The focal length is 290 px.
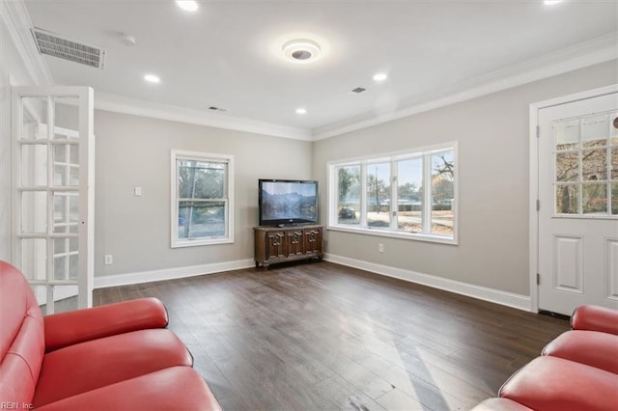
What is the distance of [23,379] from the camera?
0.98m

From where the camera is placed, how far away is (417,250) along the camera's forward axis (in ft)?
13.5

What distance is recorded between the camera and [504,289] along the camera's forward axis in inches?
127

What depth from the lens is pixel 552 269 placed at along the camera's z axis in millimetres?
2914

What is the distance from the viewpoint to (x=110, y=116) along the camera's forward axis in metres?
3.97

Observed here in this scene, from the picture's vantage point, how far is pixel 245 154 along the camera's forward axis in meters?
5.15

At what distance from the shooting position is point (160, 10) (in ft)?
7.14

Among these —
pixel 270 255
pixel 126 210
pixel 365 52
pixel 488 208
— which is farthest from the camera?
pixel 270 255

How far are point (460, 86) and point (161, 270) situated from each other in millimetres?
4769

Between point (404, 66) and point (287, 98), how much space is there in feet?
5.37

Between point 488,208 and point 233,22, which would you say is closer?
point 233,22

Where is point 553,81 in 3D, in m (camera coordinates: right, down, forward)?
(2.45, -1.24, 2.91)

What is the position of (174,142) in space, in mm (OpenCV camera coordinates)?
(-2063, -969, 4449)

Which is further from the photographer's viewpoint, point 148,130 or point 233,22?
point 148,130

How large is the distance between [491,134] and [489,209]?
2.86 ft

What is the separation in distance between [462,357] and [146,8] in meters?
3.49

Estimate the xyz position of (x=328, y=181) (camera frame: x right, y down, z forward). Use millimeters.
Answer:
(388, -463, 5691)

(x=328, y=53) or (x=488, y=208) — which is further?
(x=488, y=208)

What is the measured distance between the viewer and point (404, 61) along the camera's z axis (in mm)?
2971

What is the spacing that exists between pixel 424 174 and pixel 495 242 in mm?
1321

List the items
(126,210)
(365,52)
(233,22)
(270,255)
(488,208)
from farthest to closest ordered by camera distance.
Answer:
(270,255)
(126,210)
(488,208)
(365,52)
(233,22)

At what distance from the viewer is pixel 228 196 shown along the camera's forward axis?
498 cm

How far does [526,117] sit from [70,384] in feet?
13.5
